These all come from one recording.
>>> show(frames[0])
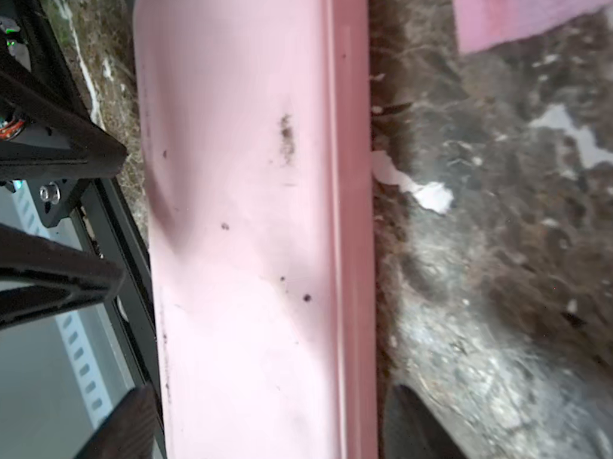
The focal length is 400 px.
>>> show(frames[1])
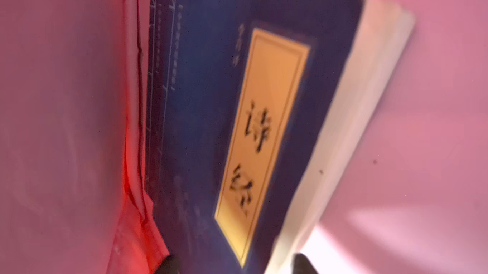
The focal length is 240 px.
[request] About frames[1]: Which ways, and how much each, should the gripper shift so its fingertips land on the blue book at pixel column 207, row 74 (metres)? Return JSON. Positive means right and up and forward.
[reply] {"right_m": -0.011, "up_m": 0.057, "forward_m": 0.055}
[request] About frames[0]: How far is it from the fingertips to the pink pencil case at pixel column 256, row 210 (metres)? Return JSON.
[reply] {"result_m": 0.051}
